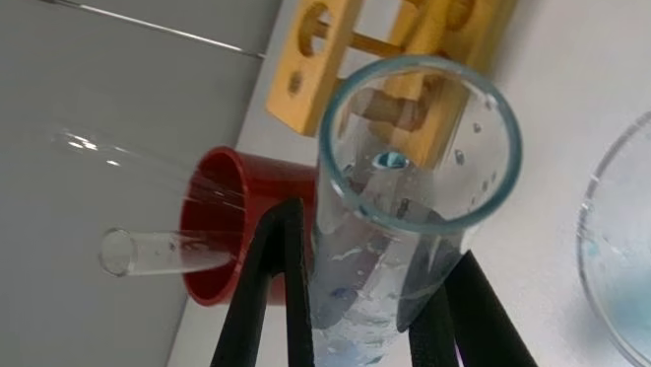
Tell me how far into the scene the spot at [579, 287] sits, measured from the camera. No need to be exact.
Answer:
approx. 0.25 meters
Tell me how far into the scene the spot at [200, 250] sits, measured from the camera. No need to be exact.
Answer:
approx. 0.27 meters
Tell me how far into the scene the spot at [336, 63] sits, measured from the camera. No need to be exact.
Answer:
approx. 0.27 meters
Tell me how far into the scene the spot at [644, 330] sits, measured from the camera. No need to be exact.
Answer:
approx. 0.20 meters
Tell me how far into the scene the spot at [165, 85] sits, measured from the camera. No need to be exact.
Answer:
approx. 0.47 meters
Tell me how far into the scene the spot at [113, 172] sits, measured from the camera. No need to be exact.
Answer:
approx. 0.48 meters
